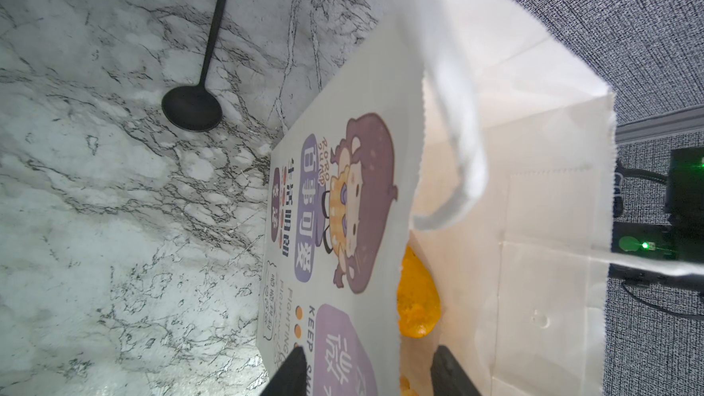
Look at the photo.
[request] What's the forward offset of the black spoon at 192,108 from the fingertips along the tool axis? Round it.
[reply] Around 22 centimetres forward.
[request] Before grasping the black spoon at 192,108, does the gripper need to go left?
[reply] yes
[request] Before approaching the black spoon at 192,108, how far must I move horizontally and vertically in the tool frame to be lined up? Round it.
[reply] It's 17 centimetres left and 5 centimetres up.
